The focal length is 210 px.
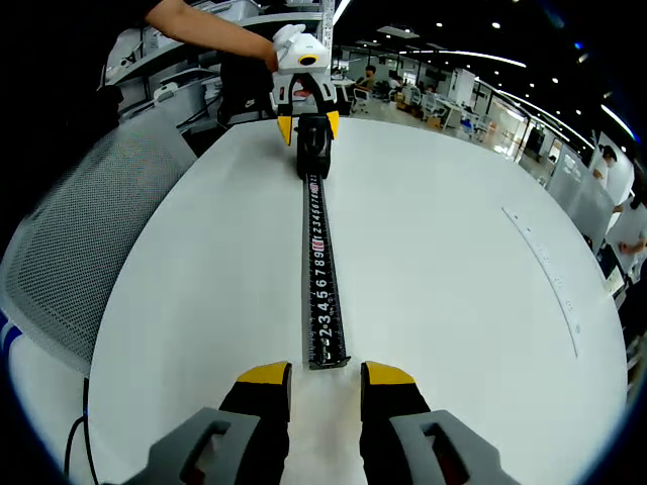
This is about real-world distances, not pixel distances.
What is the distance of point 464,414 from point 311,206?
242mm

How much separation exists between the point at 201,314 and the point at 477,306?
247 millimetres

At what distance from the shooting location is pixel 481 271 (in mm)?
191

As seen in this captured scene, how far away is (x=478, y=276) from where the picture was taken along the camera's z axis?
0.614 ft

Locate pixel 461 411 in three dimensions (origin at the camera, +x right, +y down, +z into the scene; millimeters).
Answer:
(103, 116, 106)

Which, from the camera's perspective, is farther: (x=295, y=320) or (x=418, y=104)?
(x=418, y=104)

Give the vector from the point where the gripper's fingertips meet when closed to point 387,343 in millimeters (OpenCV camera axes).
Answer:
(42, 1, 20)

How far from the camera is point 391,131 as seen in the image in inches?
18.58

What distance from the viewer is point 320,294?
0.502ft

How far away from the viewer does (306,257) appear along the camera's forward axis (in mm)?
182

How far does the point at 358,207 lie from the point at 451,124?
194.84 inches

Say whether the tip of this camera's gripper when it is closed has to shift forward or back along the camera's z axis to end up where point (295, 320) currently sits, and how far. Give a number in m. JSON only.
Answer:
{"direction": "forward", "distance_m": 0.028}

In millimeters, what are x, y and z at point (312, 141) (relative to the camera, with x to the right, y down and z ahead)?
(-17, -151, 247)

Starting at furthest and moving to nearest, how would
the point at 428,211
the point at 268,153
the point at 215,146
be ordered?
1. the point at 215,146
2. the point at 268,153
3. the point at 428,211

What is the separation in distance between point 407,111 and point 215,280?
5.382 m

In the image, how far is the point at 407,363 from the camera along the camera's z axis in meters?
0.135

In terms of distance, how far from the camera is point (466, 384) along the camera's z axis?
120mm

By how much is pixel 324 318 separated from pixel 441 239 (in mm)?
164

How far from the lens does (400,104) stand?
3.883m

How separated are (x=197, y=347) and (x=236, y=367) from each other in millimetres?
36

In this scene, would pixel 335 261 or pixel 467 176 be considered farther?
pixel 467 176

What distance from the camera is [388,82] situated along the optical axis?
3.728 m

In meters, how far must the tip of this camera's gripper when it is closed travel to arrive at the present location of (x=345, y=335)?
0.025

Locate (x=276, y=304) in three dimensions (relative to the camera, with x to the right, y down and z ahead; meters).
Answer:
(-0.038, 0.036, 0.160)

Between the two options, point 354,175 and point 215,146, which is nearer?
point 354,175

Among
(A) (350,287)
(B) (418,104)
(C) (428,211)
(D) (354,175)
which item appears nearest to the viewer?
(A) (350,287)

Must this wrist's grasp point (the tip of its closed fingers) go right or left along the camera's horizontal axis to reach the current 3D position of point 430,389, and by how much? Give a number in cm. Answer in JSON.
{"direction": "right", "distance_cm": 7.1}
